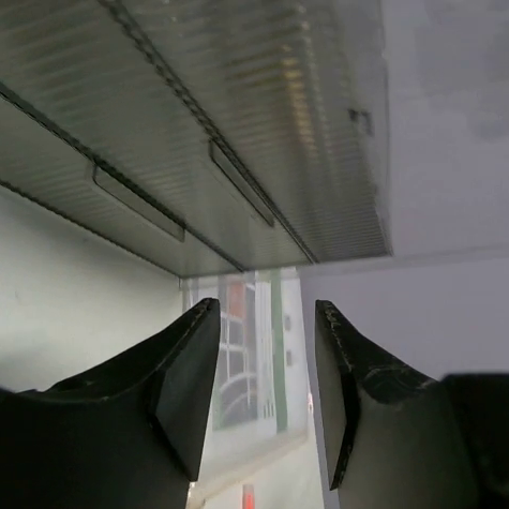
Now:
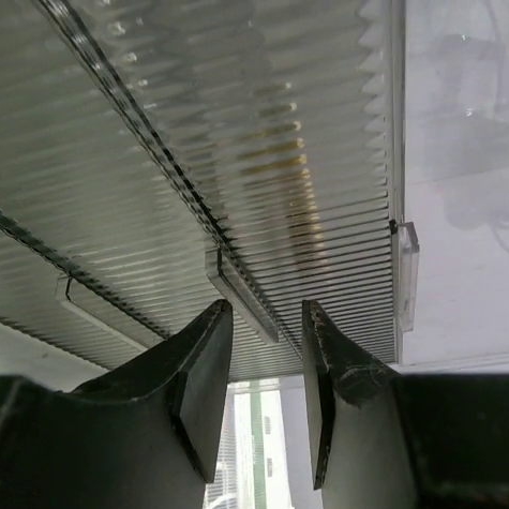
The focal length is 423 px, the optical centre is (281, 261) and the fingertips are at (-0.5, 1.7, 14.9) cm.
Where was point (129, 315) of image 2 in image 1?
[147, 202]
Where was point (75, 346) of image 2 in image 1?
[108, 232]
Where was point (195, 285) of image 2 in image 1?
[198, 174]
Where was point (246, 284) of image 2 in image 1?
[240, 174]
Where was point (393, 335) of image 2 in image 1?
[380, 228]
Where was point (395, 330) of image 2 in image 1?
[382, 222]
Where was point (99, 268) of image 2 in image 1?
[117, 158]
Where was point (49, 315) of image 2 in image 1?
[83, 201]
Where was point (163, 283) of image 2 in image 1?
[170, 172]
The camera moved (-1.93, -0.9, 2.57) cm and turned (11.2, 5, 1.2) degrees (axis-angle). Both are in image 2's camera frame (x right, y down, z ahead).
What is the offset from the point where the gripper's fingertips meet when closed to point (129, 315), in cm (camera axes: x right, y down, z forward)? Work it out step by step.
In image 1: (147, 202)
Lens distortion: small
With the camera's turn undone = (147, 202) rotated by (-11.2, -5, -1.2) degrees = (106, 288)
Disparity in y = 288 − 315 = -27 px
Pixels from centre = 288 − 261 = 27 px
Depth = (focal length × move down − pixels from centre × move ahead) ÷ disparity = (423 × (-0.9) − 27 × 2.57) ÷ (-27) = (-380.7 − 69.39) ÷ (-27) = -450.09 ÷ (-27) = 16.7 cm
Right of the camera = (x − centre x) × depth ÷ focal length = (129 − 281) × 16.7 ÷ 423 = -6.0 cm
Down from the camera = (y − centre y) × depth ÷ focal length = (315 − 261) × 16.7 ÷ 423 = 2.1 cm
From the fingertips = (right, down, depth) − fingertips = (-6.0, 2.1, 16.7) − (-0.5, 1.7, 14.9) = (-5.5, 0.4, 1.8) cm
Between the fingers? no
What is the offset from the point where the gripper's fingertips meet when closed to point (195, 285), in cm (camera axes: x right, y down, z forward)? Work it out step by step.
In image 1: (198, 174)
Lens distortion: small
With the camera's turn undone = (198, 174) rotated by (-11.2, -5, -1.2) degrees = (160, 259)
Disparity in x = 160 − 195 = -35 px
Pixels from centre = 160 − 281 = -121 px
Depth = (focal length × move right − pixels from centre × move ahead) ÷ disparity = (423 × (-1.93) − (-121) × 2.57) ÷ (-35) = (-816.39 − (-310.97)) ÷ (-35) = -505.42 ÷ (-35) = 14.4 cm
Right of the camera = (x − centre x) × depth ÷ focal length = (195 − 281) × 14.4 ÷ 423 = -2.9 cm
Down from the camera = (y − centre y) × depth ÷ focal length = (285 − 261) × 14.4 ÷ 423 = 0.8 cm
From the fingertips = (right, down, depth) − fingertips = (-2.9, 0.8, 14.4) − (-0.5, 1.7, 14.9) = (-2.4, -0.9, -0.5) cm
Between the fingers? maybe
